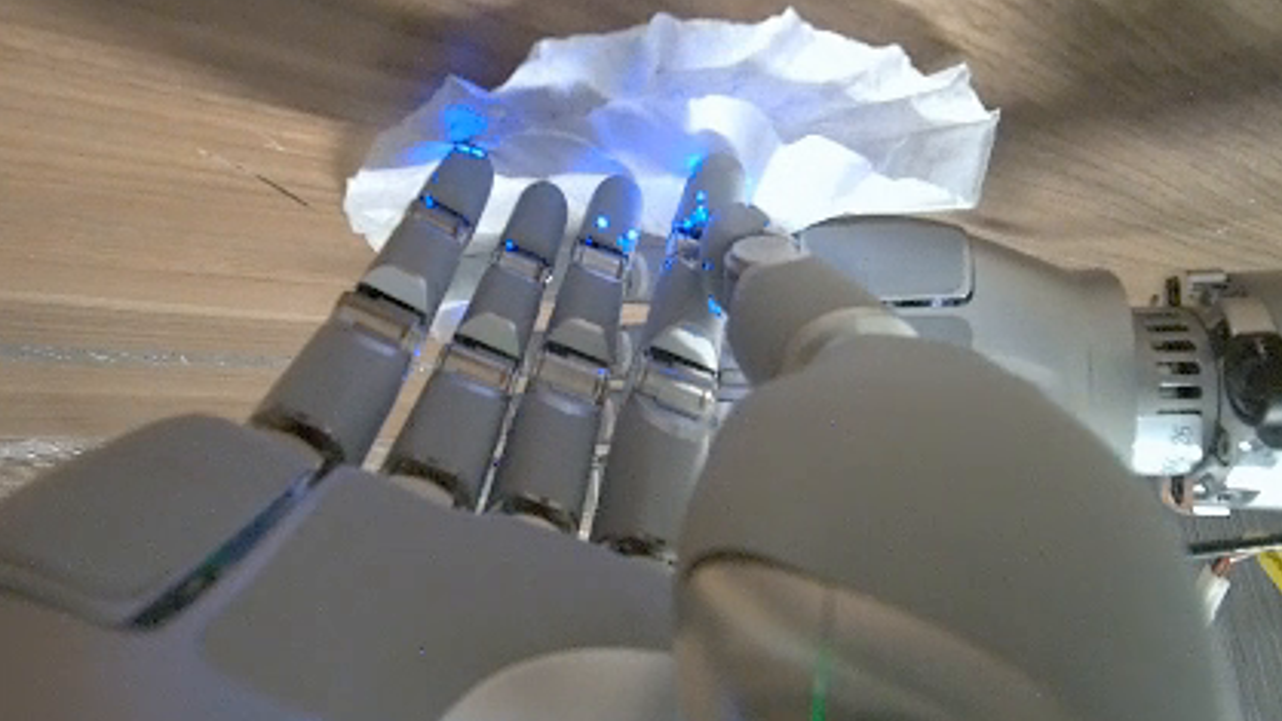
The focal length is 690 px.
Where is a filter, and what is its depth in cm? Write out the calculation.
Position in the image: (823, 102)
Edge pixels: (378, 136), (988, 109)
Span in the image = √((988 − 378)² + (136 − 109)²) = 611 px
Real span ≈ 15.0 cm
Distance from the camera = focal length × real span / span in the image = 690 × 15.0 / 611 = 16.9 cm
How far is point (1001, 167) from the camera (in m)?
0.218
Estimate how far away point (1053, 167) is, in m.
0.220
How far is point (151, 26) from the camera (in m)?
0.141
